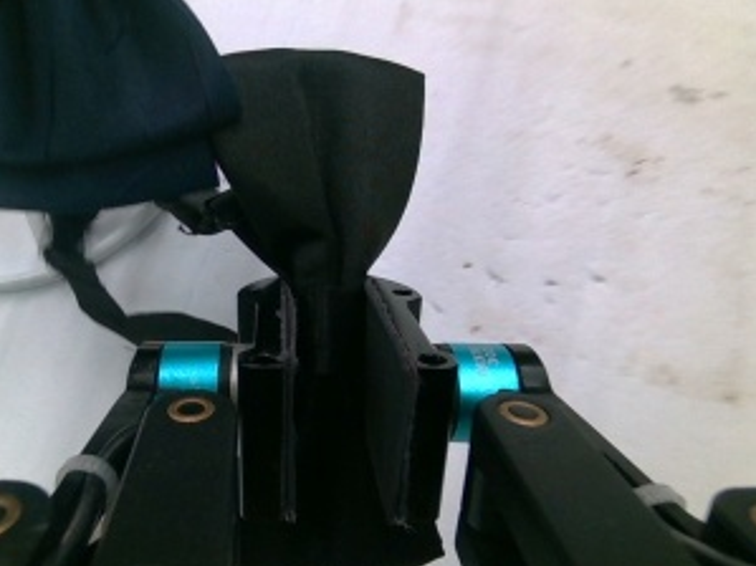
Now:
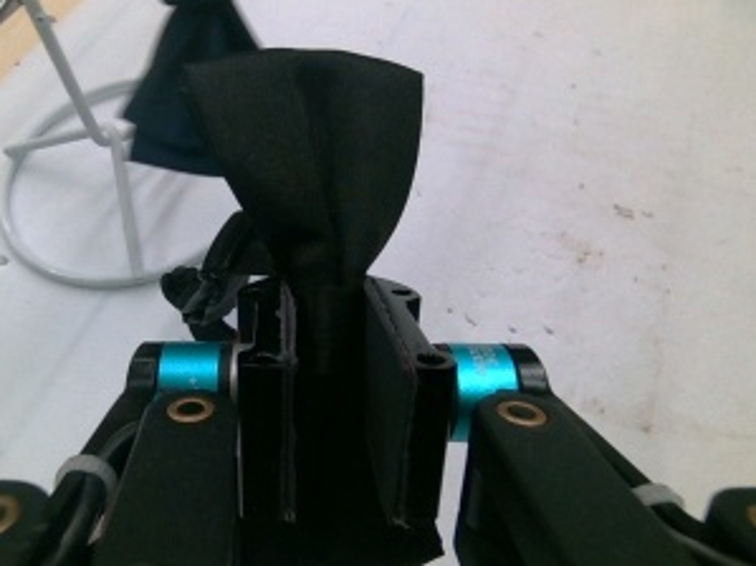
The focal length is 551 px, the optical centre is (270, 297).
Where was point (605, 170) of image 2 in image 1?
[657, 35]
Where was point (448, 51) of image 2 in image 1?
out of view
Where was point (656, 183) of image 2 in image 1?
[727, 45]
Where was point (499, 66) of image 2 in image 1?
out of view
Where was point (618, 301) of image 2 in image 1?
[685, 226]
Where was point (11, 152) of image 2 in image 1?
out of view
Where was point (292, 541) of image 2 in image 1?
on the gripper
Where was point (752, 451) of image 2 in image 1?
out of view
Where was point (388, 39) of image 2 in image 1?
out of view
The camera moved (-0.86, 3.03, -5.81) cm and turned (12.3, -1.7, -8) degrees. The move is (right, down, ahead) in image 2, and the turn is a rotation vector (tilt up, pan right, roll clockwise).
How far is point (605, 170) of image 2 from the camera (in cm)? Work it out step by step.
Same point in image 1: (657, 35)
Lens distortion: small
Without the rotation = (657, 35) rotated by (-12.3, 1.7, 8) degrees = (679, 217)
Shift in x = 679 - 605 = 74 px
Pixels from centre = 679 - 270 = 409 px
Depth = (focal length * move right - pixels from centre * move ahead) / shift = (551 * (-0.86) - 409 * (-5.81)) / 74 = (-473.86 - (-2376.29)) / 74 = 1902.43 / 74 = 25.7 cm
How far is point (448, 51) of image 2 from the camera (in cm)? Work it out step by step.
Same point in image 1: out of view, so can't triangulate
Depth by eye: about 30.6 cm
